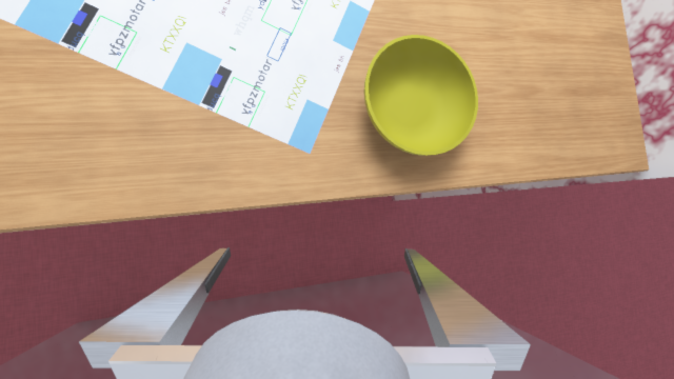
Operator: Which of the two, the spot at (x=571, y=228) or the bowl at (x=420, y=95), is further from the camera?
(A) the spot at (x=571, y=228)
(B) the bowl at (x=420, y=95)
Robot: (A) the spot at (x=571, y=228)
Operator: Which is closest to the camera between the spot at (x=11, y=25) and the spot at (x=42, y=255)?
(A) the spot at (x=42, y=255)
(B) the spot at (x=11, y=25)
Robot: (B) the spot at (x=11, y=25)
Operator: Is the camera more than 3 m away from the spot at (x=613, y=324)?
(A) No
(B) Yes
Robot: (A) No
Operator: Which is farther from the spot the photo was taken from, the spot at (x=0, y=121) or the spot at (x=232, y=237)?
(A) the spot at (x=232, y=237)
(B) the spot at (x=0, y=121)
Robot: (A) the spot at (x=232, y=237)
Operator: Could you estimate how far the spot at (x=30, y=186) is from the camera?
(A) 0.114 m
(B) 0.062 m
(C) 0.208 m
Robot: (C) 0.208 m
